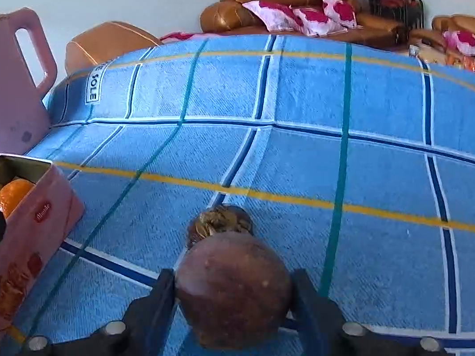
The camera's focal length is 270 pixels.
**How wide is the smooth reddish-brown round fruit at (x=234, y=288) where the fingers would close on it? A rough figure will do. Write numbers in words.**
forty-three millimetres

**how far away is the smooth reddish-brown round fruit at (x=234, y=288) from the camera in this shot
A rough figure will do. Write numbers in words.**
ninety-three millimetres

**What is the depth value of the cloth at (x=429, y=259)? A rough figure will do. Write numbers in words.**
one hundred twenty-six millimetres

